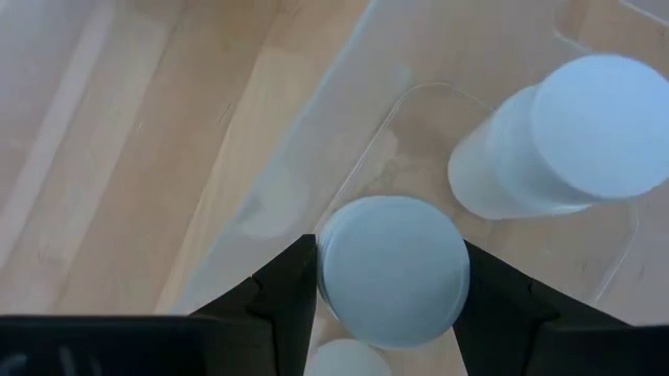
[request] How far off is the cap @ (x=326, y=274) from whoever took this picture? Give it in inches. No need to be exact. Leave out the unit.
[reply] 3
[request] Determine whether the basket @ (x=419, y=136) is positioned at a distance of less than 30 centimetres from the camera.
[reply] Yes.
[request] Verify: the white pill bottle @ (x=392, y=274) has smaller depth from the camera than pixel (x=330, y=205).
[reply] Yes.
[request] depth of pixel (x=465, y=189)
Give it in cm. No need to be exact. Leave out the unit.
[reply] 14
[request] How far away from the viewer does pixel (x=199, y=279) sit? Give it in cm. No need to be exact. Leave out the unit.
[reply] 16
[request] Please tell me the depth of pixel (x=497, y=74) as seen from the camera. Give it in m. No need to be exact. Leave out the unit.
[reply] 0.16
